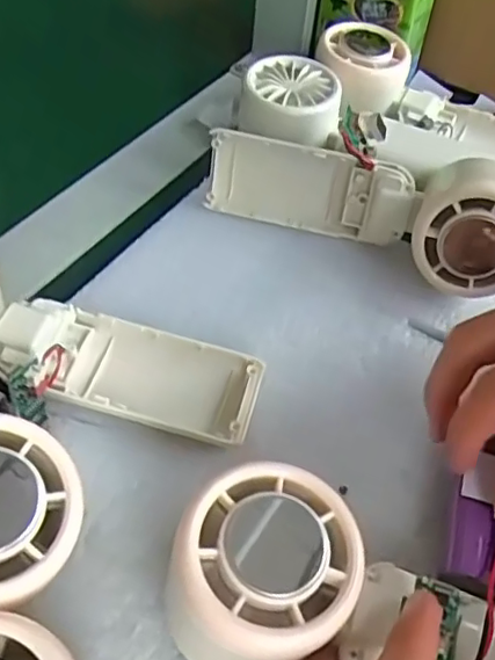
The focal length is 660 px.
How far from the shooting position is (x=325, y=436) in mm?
280

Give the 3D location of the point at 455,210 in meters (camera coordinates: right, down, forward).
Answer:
(0.095, -0.054, 0.298)

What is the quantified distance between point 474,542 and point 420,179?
18.8 centimetres

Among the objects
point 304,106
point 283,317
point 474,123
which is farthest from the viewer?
point 474,123

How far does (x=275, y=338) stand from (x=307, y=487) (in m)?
0.107

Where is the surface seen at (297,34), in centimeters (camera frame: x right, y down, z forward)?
(3.6, -21.0, 46.8)

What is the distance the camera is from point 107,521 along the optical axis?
9.81 inches

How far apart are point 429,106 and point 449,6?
0.095 metres

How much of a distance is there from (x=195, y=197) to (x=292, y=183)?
56 mm

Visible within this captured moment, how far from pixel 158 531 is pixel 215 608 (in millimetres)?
70

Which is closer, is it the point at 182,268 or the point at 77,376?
the point at 77,376

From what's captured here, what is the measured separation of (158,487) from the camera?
0.257 m

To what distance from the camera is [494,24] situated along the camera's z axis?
1.460ft

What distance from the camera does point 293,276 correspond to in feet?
1.075

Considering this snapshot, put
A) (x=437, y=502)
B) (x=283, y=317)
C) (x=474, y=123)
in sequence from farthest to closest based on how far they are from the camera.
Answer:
1. (x=474, y=123)
2. (x=283, y=317)
3. (x=437, y=502)

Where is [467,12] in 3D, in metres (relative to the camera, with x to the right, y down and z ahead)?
(0.150, -0.216, 0.445)

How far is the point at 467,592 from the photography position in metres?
0.223

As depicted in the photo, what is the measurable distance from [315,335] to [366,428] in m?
0.050

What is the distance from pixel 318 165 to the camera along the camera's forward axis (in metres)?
0.330

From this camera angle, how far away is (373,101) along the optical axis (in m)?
0.391

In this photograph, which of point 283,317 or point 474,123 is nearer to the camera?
point 283,317

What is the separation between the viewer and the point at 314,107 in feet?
1.138
